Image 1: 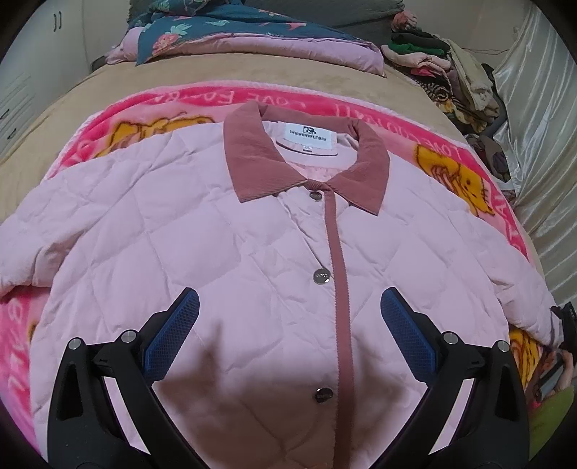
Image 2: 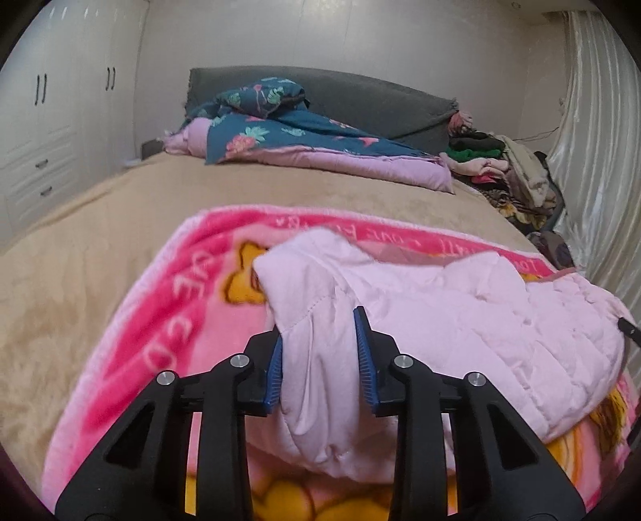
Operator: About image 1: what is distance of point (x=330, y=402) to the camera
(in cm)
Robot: 12.3cm
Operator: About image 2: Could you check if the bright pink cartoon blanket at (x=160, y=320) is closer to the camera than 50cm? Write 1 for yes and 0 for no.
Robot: 1
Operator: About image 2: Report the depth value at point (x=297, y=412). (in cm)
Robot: 8.7cm
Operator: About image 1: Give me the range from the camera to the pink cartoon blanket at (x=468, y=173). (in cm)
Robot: 36.9cm
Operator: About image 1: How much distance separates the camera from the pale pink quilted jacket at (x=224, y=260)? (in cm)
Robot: 17.9cm
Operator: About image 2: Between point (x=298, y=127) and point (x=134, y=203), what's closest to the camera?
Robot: point (x=134, y=203)
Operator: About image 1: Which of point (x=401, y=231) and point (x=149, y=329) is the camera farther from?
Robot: point (x=401, y=231)
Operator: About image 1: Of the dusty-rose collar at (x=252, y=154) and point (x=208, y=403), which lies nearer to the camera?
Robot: point (x=208, y=403)
